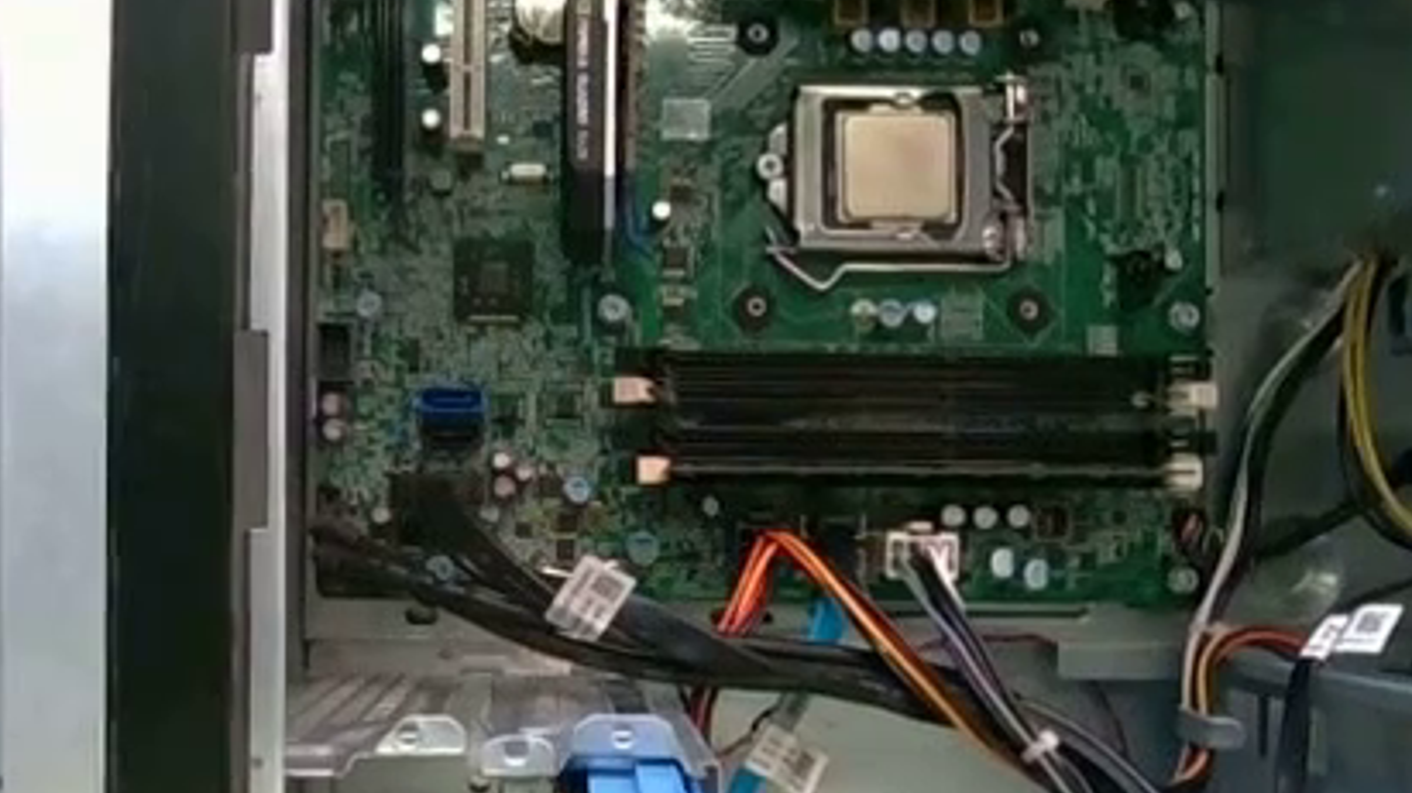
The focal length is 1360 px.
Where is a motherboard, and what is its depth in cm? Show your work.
Pixel: (760, 73)
Edges: (318, 146), (1208, 153)
Span in pixels = √((1208 - 318)² + (153 - 146)²) = 890 px
Actual span ≈ 24.6 cm
Distance from the camera = focal length · actual span / span in pixels = 1360 · 24.6 / 890 = 37.6 cm
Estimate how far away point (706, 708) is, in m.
0.32
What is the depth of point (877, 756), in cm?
39.0
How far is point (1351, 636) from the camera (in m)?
0.30
